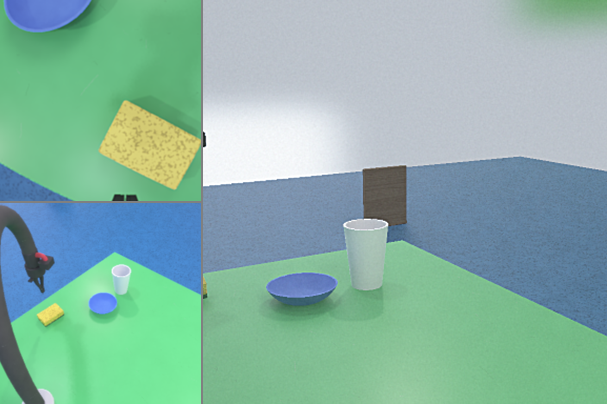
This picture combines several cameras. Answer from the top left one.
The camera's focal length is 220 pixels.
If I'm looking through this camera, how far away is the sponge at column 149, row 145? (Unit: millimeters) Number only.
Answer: 203
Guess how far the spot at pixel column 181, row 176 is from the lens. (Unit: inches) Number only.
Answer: 7.8
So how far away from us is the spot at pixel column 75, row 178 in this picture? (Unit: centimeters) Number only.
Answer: 23.6
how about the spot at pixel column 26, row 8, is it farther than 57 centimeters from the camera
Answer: no
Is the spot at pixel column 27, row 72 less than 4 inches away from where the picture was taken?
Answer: no
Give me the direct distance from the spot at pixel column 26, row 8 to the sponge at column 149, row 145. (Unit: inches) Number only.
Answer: 8.2
